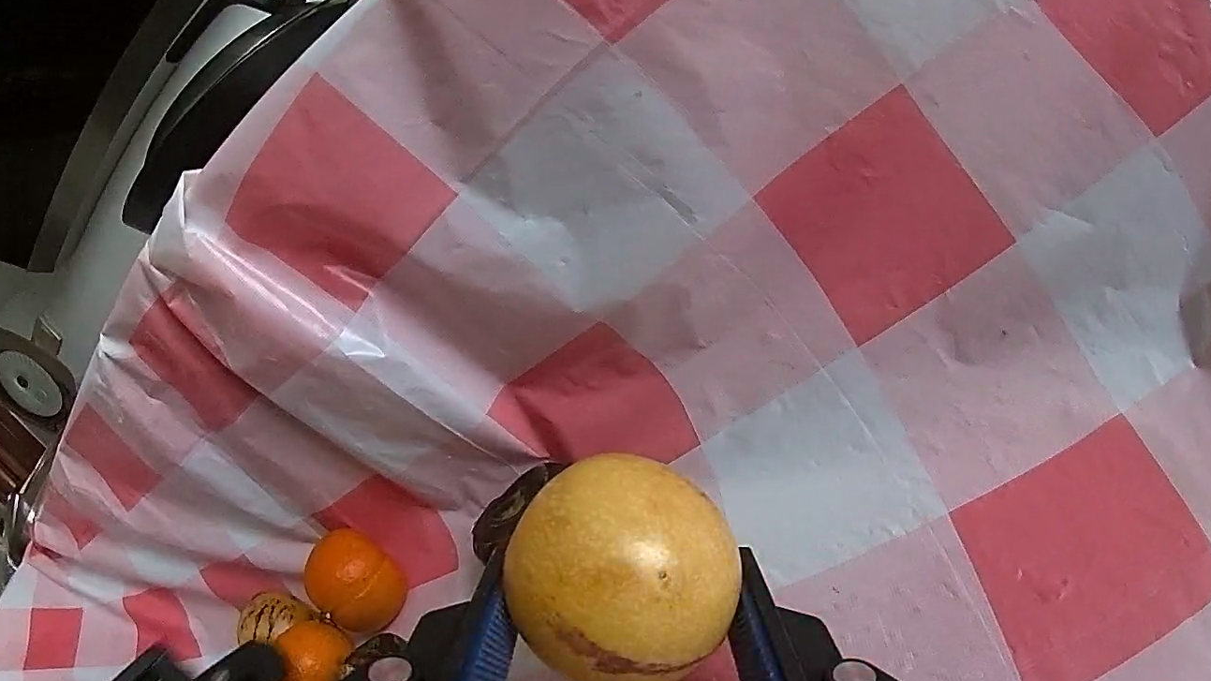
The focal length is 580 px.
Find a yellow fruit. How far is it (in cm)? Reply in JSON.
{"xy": [621, 571], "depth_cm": 9.5}
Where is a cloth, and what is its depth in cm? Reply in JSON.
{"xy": [881, 222], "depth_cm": 14.1}
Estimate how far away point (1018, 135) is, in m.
0.114
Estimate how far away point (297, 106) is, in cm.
12.1
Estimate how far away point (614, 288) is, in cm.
16.2
